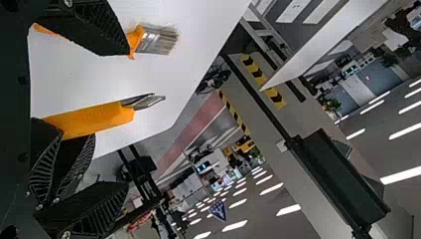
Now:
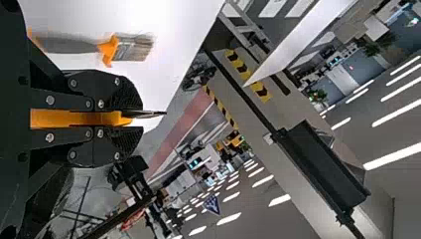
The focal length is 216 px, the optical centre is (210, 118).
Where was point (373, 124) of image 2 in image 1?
[390, 137]
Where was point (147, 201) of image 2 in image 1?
[154, 203]
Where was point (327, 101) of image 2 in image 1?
[340, 110]
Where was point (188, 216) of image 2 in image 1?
[193, 220]
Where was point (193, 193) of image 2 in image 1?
[199, 197]
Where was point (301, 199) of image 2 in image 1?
[313, 210]
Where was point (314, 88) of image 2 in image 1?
[327, 96]
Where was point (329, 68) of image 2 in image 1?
[343, 77]
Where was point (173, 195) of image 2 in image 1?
[179, 198]
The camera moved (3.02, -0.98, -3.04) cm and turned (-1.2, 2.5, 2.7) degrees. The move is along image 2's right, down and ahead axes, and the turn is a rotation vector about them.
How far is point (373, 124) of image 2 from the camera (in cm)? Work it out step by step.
In image 1: (390, 137)
Lens distortion: small
Without the rotation = (390, 137) rotated by (1.2, -2.5, -2.7) degrees = (375, 124)
Shift in x = 375 - 373 = 2 px, too small to triangulate
Depth ≈ 562.7 cm
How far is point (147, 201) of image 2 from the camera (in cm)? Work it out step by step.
In image 1: (154, 203)
Lens distortion: small
Without the rotation = (154, 203) rotated by (1.2, -2.5, -2.7) degrees = (148, 202)
Shift in x = 148 - 147 = 1 px, too small to triangulate
Depth ≈ 155.8 cm
